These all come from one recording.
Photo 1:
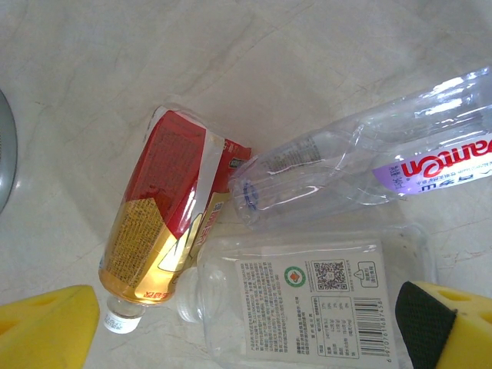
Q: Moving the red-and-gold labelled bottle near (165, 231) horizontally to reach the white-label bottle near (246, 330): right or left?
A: right
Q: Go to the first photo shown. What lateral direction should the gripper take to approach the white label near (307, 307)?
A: right
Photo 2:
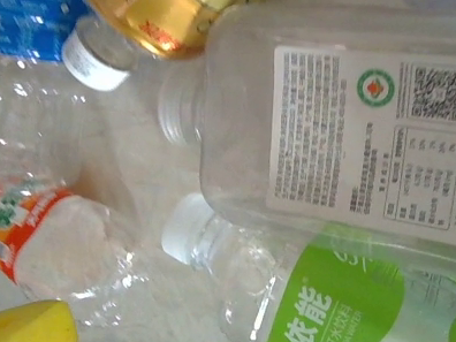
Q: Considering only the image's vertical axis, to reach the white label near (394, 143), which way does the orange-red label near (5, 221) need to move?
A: up
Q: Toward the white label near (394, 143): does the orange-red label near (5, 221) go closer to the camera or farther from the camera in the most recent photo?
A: closer
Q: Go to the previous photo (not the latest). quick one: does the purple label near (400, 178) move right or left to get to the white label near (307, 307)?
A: left
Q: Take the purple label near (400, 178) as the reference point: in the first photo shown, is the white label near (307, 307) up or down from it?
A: down
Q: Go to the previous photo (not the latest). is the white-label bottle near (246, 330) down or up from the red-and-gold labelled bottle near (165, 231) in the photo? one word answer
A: down
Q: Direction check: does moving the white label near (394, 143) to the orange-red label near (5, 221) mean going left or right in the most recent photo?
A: left
